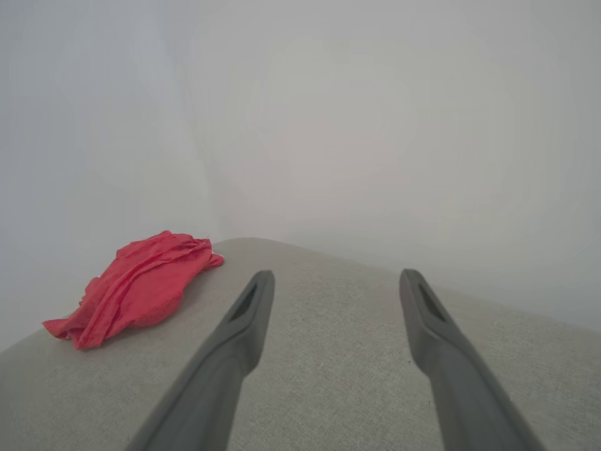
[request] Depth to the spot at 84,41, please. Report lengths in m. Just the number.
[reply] 0.742
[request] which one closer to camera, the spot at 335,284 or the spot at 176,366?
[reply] spot at 176,366
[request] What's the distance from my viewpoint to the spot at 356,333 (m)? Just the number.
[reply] 0.325
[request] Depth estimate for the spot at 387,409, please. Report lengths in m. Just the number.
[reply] 0.242
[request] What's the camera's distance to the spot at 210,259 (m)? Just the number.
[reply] 0.519
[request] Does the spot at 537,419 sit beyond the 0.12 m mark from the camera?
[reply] yes
